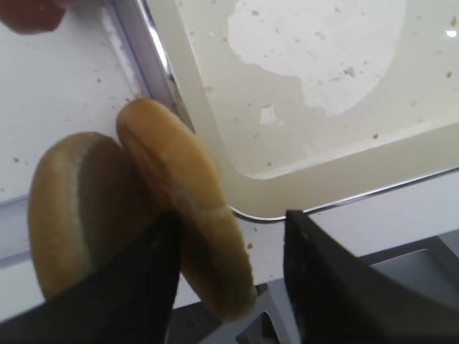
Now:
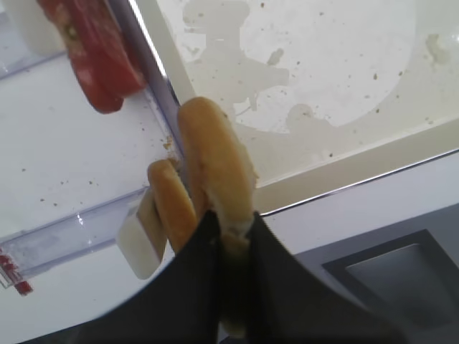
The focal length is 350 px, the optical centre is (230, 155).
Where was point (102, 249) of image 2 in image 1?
hidden
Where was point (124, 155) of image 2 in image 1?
[68, 120]
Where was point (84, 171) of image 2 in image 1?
[5, 142]
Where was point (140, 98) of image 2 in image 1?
[94, 27]
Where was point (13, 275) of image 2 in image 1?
out of view
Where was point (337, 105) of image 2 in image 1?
[396, 60]
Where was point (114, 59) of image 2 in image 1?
out of view
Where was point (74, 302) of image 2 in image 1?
out of view
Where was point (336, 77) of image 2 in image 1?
[401, 15]
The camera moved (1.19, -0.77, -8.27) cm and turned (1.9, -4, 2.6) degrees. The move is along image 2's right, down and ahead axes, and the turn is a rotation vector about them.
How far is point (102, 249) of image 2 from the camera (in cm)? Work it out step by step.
In image 1: hidden, so can't triangulate
Depth by eye ≈ 27.9 cm
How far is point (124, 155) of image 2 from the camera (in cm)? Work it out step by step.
In image 1: (68, 120)
Lens distortion: small
Corrected for the turn = (68, 120) rotated by (-1.9, 4, -2.6) degrees = (96, 139)
Shift in x = 96 − 124 = -28 px
Pixels from centre = 96 − 230 = -134 px
Depth = (focal length × move right − pixels from centre × move ahead) ÷ shift = (350 × 1.19 − (-134) × (-8.27)) ÷ (-28) = (416.5 − 1108.18) ÷ (-28) = -691.68 ÷ (-28) = 24.7 cm
